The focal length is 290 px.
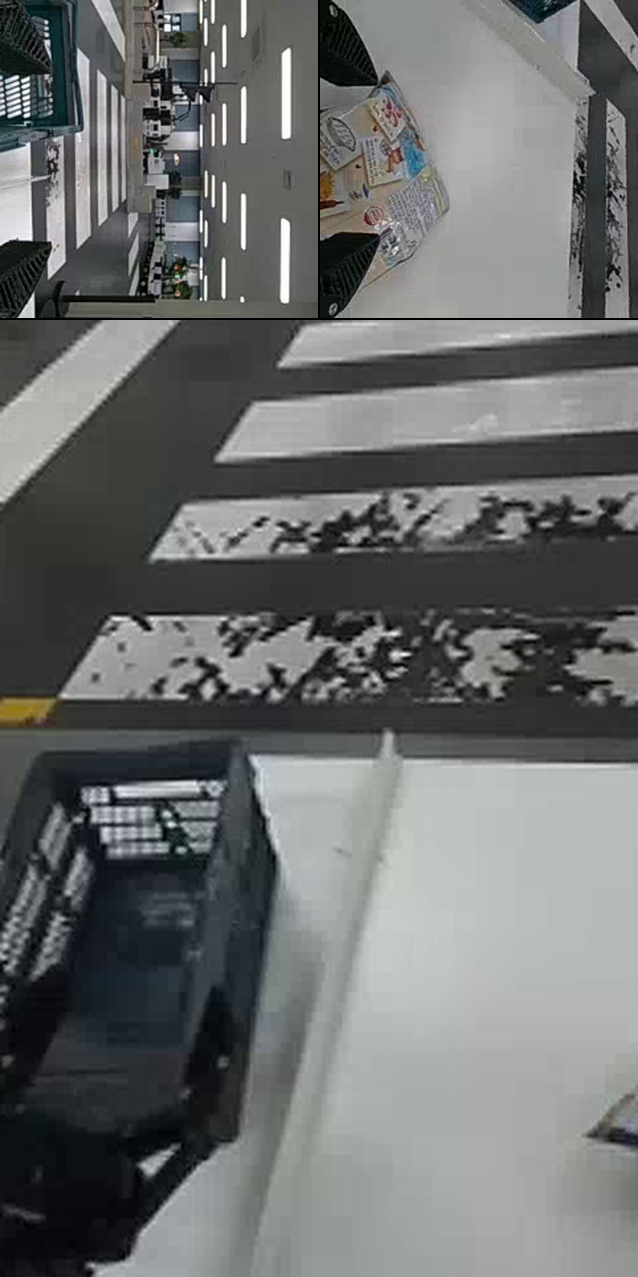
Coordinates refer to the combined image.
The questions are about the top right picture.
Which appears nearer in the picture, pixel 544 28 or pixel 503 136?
pixel 503 136

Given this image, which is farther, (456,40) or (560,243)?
(560,243)

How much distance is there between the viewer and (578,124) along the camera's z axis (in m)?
2.202

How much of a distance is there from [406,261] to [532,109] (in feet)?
1.117

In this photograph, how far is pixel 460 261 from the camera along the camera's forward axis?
0.362 meters

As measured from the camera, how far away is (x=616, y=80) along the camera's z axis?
112.60 inches

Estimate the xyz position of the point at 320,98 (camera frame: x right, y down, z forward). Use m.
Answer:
(-0.157, -0.060, 0.285)

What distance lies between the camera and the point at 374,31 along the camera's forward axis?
13.18 inches

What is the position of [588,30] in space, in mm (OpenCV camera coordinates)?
(997, -1180, 2600)

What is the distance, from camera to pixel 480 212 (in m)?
0.400

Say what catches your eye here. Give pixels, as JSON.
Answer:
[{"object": "printed bag", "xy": [360, 165]}]

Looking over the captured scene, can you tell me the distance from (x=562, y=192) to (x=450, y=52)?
1.052 ft

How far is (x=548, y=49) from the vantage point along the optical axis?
20.42 inches

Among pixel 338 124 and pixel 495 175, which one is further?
pixel 495 175

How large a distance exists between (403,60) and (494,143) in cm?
17.6

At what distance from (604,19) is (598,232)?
2.169 metres

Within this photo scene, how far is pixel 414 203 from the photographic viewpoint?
30.7 cm

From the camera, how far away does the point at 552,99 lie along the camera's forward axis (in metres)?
0.575
